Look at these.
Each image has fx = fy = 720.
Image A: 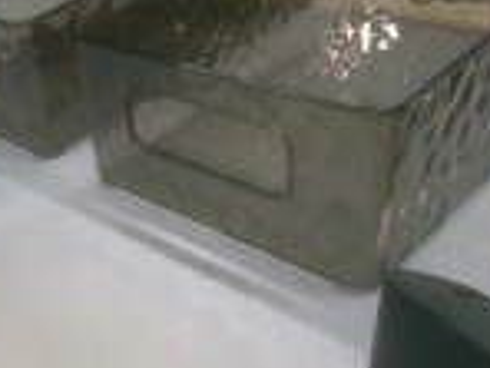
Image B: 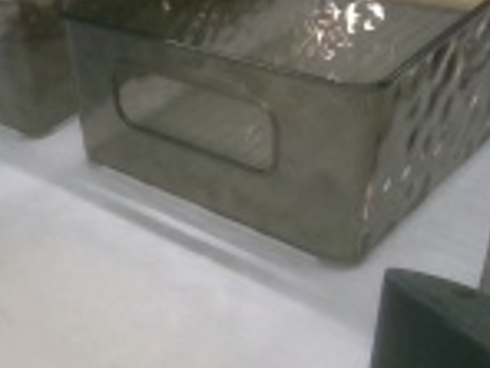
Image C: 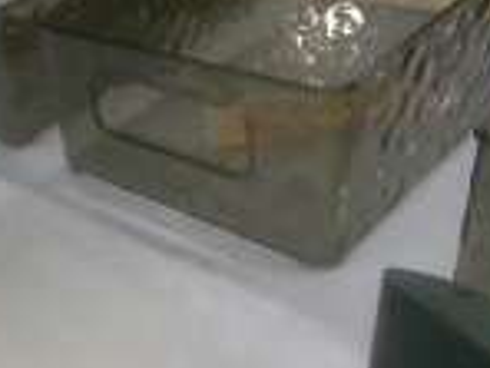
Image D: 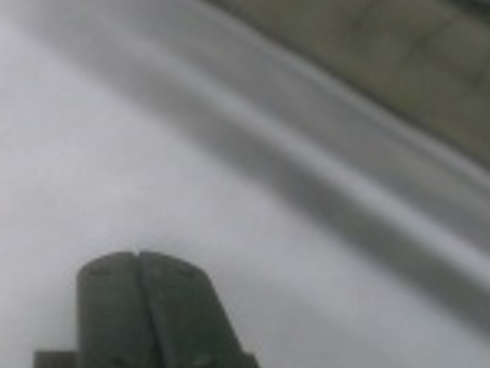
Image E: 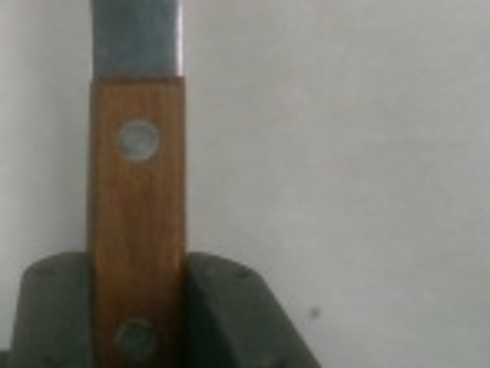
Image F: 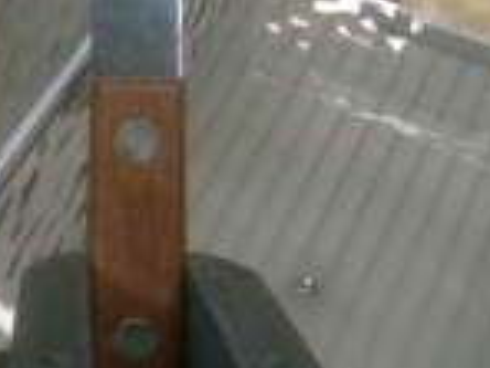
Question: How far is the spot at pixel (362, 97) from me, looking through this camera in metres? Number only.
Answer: 0.287

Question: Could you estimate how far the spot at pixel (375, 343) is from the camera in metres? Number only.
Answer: 0.239

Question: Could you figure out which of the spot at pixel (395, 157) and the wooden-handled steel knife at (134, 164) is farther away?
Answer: spot at pixel (395, 157)

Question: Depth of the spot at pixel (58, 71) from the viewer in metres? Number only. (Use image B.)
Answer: 0.376

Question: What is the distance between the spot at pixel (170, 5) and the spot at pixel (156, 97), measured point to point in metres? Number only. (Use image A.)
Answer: 0.083

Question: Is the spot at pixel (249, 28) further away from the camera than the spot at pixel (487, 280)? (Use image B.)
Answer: yep

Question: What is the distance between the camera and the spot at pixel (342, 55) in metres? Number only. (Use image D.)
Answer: 0.124

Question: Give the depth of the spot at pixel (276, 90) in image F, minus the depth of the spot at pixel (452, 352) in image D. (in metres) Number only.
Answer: 0.165

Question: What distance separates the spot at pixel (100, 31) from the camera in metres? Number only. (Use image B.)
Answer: 0.305

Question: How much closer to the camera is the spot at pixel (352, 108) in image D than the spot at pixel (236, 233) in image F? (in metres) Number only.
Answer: 0.120

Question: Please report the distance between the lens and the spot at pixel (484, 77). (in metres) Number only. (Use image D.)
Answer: 0.111

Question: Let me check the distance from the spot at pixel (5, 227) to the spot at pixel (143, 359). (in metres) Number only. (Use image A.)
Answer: 0.113

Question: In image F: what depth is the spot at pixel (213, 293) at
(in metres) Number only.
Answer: 0.085

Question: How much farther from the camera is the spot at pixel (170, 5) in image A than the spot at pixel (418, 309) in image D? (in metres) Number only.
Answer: 0.249

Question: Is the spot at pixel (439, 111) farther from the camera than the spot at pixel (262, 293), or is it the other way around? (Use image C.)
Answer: spot at pixel (439, 111)

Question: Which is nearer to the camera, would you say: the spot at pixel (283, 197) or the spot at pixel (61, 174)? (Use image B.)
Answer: spot at pixel (283, 197)

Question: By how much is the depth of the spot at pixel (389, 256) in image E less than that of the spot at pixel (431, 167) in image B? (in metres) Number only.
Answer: 0.170

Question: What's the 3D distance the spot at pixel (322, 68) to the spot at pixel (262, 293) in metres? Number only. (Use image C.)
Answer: 0.192

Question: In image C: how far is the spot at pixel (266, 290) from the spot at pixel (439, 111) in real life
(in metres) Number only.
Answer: 0.106

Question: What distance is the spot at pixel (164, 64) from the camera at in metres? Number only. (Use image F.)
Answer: 0.091

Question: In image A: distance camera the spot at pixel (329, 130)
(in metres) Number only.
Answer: 0.256

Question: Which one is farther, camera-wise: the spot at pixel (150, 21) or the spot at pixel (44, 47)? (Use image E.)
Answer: spot at pixel (44, 47)

